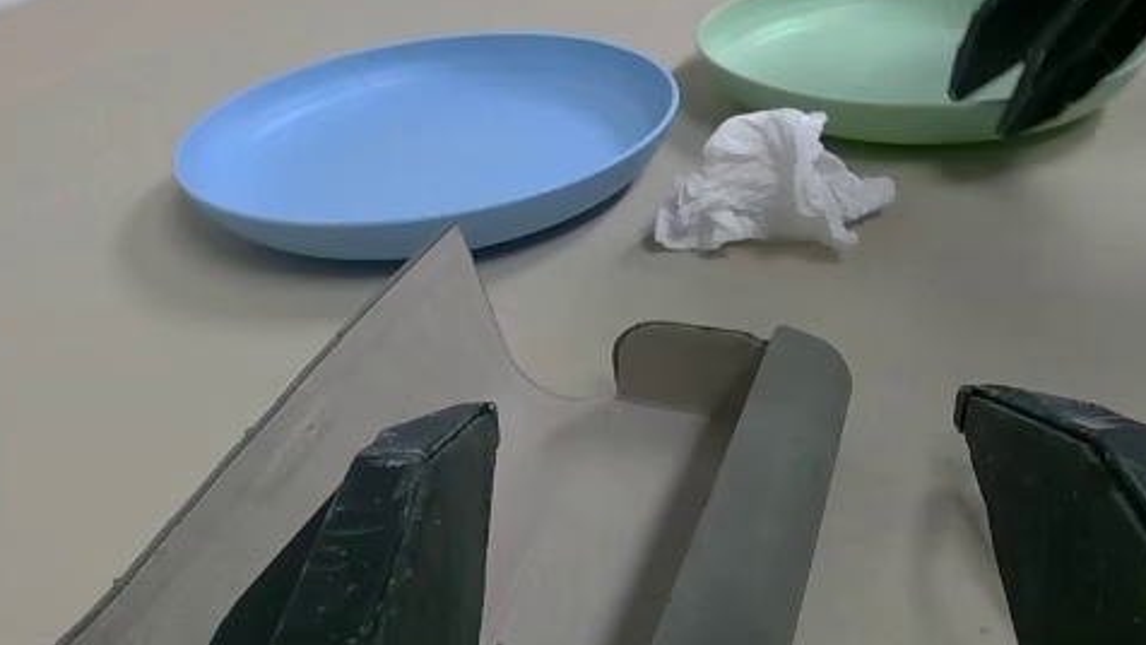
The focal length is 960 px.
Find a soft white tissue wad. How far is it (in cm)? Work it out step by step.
Pixel: (769, 184)
Edges: (773, 111), (775, 239)
Apparent size = √((775 - 773)² + (239 - 111)²) = 128 px
Actual size ≈ 3.9 cm
Depth = focal length × actual size / apparent size = 960 × 3.9 / 128 = 29.2 cm
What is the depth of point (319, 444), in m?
0.172
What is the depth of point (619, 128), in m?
0.364
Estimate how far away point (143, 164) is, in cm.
37.5
